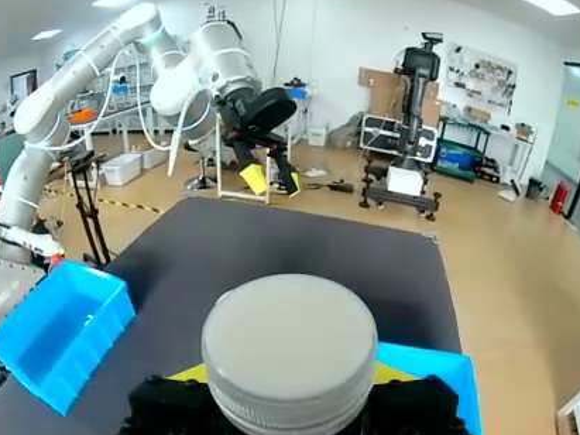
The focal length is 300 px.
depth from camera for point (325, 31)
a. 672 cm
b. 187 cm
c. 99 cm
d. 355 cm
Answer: d
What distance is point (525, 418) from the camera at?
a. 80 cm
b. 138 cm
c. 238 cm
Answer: a
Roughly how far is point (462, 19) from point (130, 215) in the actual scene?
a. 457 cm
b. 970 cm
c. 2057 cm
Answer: a
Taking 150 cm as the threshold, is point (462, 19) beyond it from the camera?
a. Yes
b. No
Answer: a
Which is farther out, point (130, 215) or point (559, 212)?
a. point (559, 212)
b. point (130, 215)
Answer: a
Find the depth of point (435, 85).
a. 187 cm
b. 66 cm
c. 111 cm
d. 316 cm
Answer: d
